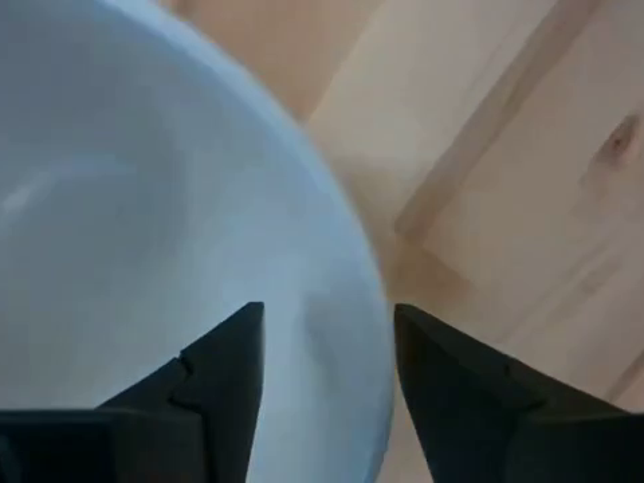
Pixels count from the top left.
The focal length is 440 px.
Prompt: The point at column 260, row 313 vs the point at column 589, row 108: is the first one farther from the camera?
Response: no

Prompt: What is the depth value of the point at column 73, row 337?
Response: 144 mm

Prompt: Find the depth of the point at column 108, row 227.
Response: 136 mm

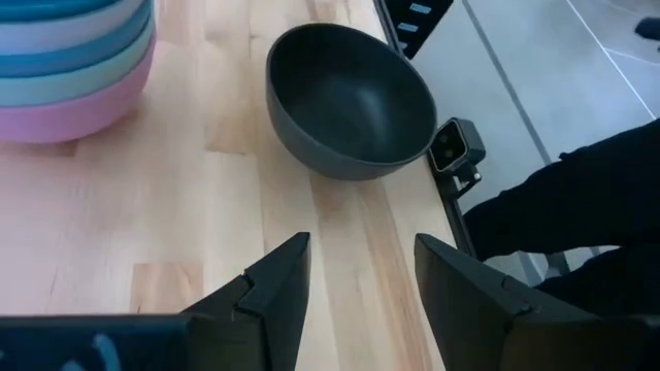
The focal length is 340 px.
Prompt: The point at column 250, row 179 vs the point at column 116, row 276: is the first one farther from the camera?
Response: yes

Prompt: What is the depth value of the point at column 523, row 85?
Response: 2218 mm

Prompt: Find the depth of the point at column 362, row 48.
Response: 314 mm

